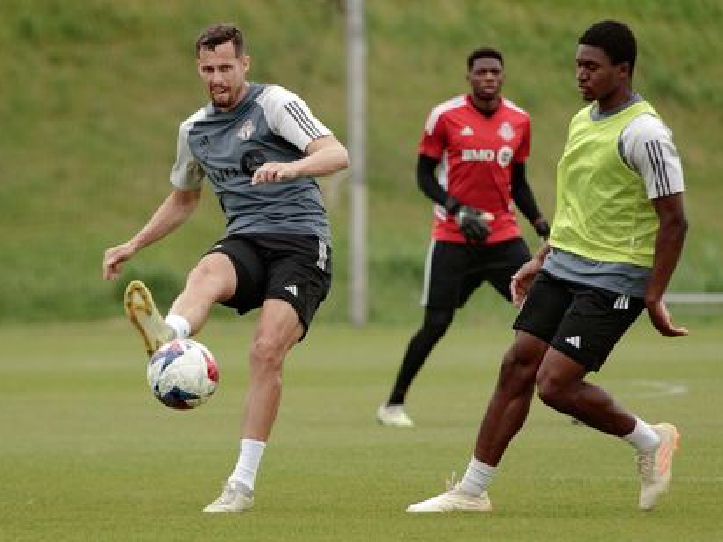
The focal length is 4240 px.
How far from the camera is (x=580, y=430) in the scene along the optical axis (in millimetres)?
27751

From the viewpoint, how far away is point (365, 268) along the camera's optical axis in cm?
6794

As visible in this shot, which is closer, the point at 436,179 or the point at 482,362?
the point at 436,179

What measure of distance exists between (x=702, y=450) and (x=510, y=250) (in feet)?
19.0

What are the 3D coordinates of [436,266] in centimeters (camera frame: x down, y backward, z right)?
(-3, -3008, 53)

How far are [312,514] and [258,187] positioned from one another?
1.82 metres

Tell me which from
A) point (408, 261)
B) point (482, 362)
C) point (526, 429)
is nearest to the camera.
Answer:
point (526, 429)

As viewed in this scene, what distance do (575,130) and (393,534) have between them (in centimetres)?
230

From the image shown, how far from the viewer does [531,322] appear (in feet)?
61.2

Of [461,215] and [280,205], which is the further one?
[461,215]

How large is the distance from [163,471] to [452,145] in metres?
7.28

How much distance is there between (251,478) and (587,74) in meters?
2.41

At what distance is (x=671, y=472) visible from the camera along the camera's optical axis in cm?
2027

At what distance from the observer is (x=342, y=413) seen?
31.9 meters

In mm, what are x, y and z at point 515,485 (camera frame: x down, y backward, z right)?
(1072, -21188, 770)

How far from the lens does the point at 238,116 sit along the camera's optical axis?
782 inches

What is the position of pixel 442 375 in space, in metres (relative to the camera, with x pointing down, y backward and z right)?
(1.01, -41.16, 0.78)

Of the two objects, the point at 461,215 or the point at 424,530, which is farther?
the point at 461,215

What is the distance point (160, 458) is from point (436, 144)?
5.80 meters

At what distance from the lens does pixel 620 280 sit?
59.9 ft

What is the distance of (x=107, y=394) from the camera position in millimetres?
37405

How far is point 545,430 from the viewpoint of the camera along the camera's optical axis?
27.9m

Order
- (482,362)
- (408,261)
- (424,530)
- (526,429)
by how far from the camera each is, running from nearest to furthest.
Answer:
1. (424,530)
2. (526,429)
3. (482,362)
4. (408,261)
